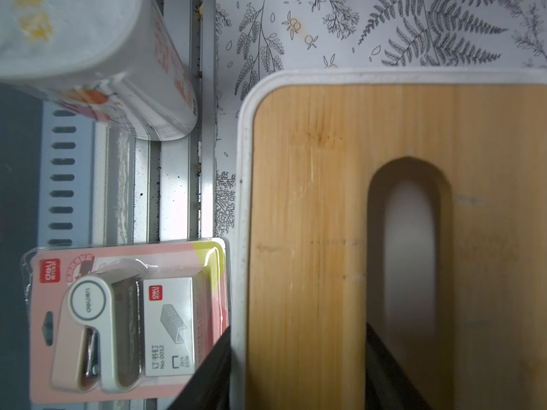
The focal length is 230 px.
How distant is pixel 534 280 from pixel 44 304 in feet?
0.887

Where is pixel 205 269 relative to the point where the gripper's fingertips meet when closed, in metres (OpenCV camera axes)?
(-0.055, -0.011, 0.065)

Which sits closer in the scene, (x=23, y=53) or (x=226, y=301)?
(x=23, y=53)

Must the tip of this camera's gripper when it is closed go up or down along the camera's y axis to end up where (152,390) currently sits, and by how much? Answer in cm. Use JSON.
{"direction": "down", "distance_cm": 6.3}

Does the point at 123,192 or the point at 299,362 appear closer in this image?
the point at 299,362

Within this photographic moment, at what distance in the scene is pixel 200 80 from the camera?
0.174 metres

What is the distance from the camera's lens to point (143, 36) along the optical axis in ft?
0.276

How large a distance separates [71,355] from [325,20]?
25.7 centimetres

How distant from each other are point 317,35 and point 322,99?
112mm

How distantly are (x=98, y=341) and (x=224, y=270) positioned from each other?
7.5 centimetres

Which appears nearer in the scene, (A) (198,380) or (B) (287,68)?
(A) (198,380)

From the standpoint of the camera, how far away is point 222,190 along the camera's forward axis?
0.167 m

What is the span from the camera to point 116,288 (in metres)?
0.143

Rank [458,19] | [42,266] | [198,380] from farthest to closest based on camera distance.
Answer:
[42,266] > [458,19] > [198,380]

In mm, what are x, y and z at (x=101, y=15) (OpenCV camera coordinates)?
(-52, -53, 75)

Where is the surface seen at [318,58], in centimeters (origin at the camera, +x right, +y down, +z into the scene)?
(3.3, -9.8, 16.3)

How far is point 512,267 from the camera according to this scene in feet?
0.240

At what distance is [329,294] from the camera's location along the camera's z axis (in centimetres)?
7.8

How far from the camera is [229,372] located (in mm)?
81

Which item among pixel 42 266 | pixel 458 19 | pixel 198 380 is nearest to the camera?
pixel 198 380

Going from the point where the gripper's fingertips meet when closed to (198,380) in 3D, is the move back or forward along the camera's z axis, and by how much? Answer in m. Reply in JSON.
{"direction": "back", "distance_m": 0.025}

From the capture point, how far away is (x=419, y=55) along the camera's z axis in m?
0.154

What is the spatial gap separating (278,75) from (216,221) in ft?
0.350

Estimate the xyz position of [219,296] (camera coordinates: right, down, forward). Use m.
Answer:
(-0.036, 0.058, 0.160)

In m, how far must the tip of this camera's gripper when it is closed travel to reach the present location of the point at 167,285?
0.092

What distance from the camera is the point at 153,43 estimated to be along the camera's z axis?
9.4cm

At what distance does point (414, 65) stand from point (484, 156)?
4.35 inches
